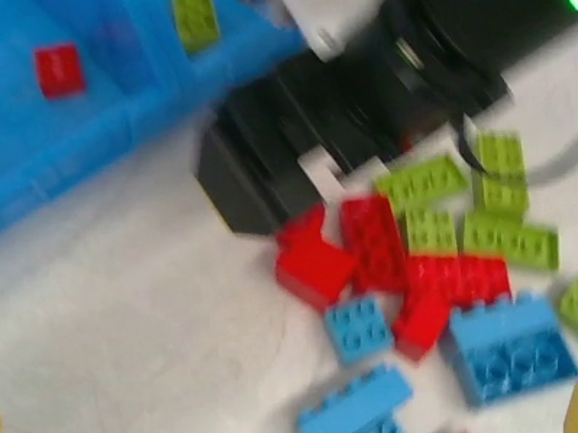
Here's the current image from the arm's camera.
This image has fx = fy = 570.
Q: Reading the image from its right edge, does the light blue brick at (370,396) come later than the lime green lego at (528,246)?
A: yes
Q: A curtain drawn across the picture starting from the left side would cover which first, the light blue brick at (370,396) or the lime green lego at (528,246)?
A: the light blue brick
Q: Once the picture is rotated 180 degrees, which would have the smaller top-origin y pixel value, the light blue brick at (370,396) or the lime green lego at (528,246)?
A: the light blue brick
